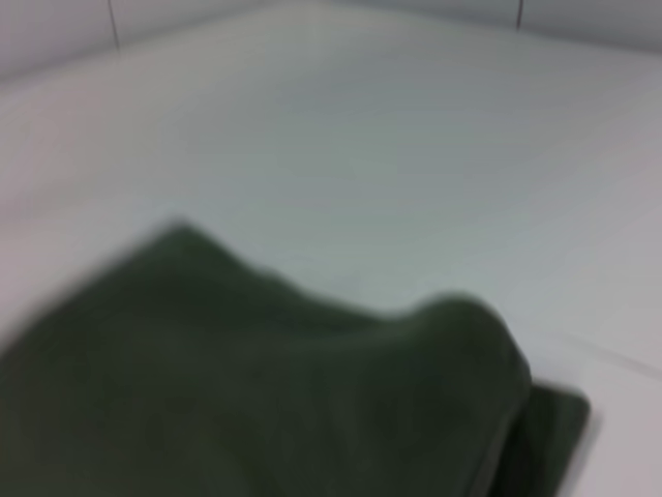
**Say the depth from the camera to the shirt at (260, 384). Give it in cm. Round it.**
30 cm

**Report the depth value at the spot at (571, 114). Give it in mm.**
595 mm

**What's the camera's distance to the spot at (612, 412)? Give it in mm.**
287 mm

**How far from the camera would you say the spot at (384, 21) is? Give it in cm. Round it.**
89 cm

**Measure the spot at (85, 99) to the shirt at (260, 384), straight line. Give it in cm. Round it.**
46 cm

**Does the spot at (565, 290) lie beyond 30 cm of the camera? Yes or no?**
Yes

